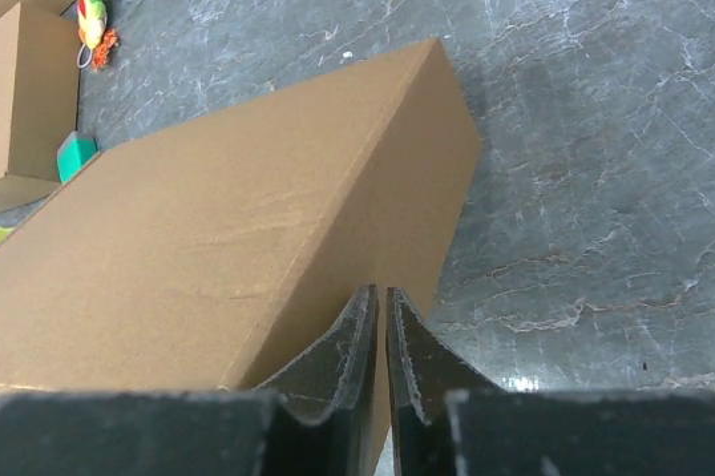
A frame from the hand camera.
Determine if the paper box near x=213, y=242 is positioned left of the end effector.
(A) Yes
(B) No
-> (A)
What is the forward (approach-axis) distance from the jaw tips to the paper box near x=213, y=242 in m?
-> 0.028 m
